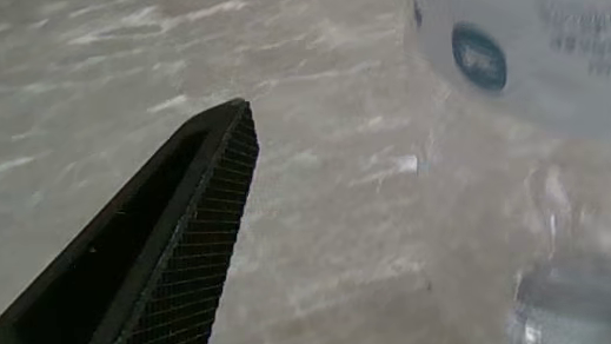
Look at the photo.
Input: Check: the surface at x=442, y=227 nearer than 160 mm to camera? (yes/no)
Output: no
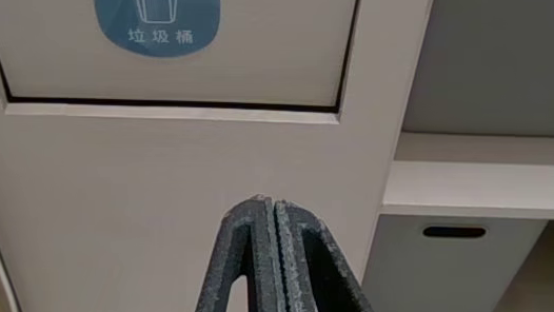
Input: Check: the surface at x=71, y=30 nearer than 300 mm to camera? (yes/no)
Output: no
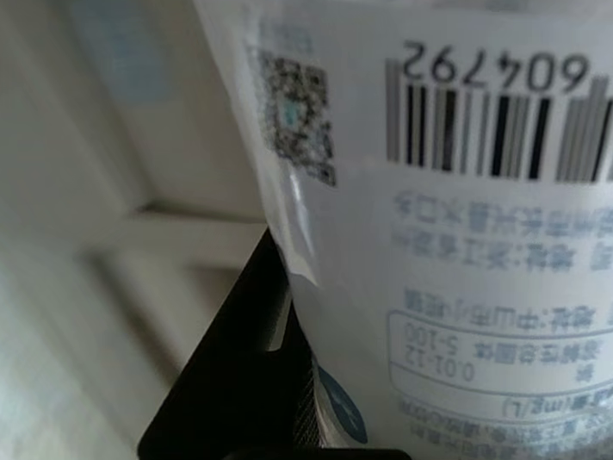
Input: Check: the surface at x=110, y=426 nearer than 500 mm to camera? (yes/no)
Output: no
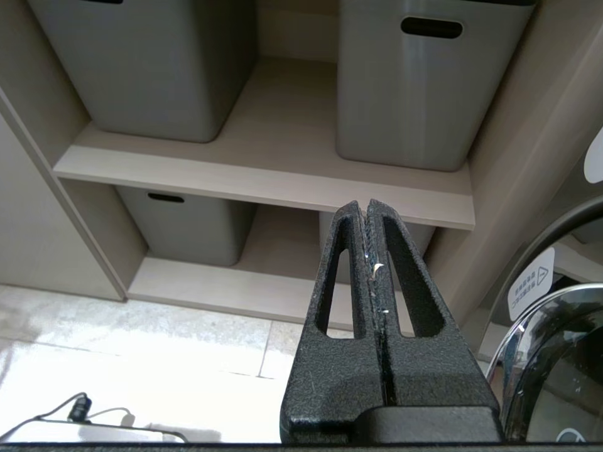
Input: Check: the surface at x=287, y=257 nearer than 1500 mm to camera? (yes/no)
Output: yes
